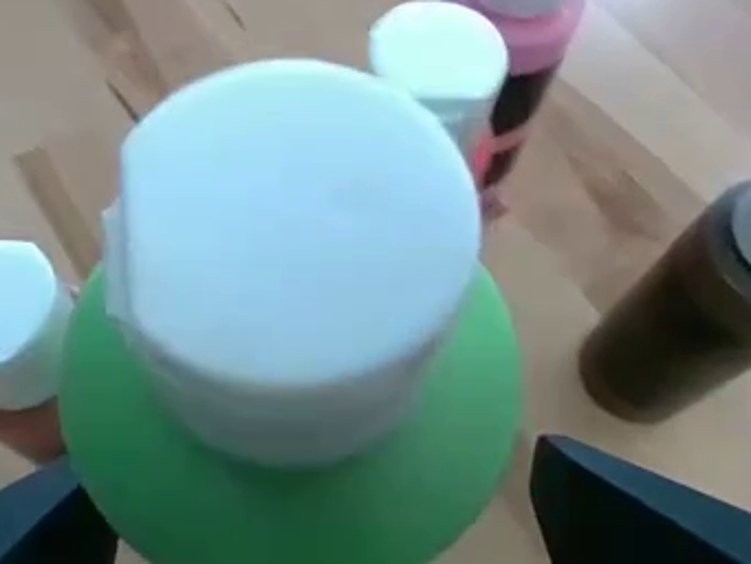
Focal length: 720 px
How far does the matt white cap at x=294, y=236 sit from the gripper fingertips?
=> 62 mm
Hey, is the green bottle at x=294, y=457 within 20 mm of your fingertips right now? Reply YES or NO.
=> NO
